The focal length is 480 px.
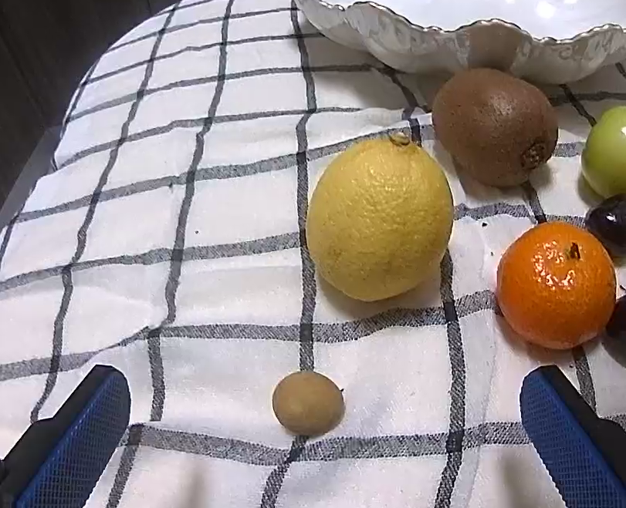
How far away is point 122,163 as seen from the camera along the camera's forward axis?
0.268 metres

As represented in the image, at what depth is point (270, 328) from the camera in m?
0.187

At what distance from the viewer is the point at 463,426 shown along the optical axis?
0.152 metres

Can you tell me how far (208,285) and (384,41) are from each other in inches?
6.09

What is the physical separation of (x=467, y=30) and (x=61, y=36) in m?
0.959

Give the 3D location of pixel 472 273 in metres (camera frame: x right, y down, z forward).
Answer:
(0.066, 0.008, 0.189)

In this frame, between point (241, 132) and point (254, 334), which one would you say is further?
point (241, 132)

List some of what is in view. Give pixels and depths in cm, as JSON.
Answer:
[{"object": "small brown longan", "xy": [307, 403], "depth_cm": 14.9}]

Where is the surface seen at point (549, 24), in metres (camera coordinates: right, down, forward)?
(0.187, -0.181, 0.310)

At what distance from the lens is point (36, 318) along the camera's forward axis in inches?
8.03

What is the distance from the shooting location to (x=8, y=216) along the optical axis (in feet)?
2.977

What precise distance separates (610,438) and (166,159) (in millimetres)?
254

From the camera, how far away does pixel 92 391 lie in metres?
0.093

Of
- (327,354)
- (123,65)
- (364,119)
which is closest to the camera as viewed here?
(327,354)

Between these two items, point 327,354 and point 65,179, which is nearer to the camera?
point 327,354

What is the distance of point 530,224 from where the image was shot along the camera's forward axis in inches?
7.87

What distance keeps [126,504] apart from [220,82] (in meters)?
0.267

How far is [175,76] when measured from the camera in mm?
323
